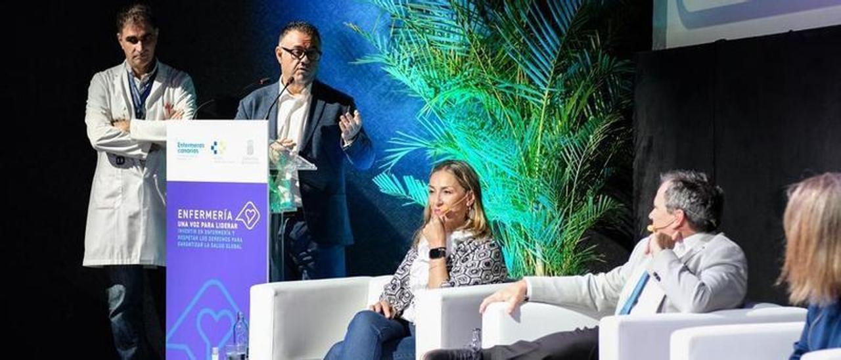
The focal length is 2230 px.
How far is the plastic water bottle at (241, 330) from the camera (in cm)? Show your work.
Edges: (240, 311), (240, 346)
Physical size ≈ 15.8 cm
Apparent size = 346 - 311 = 35 px
Depth = focal length · physical size / apparent size = 2230 · 15.8 / 35 = 1006.7 cm
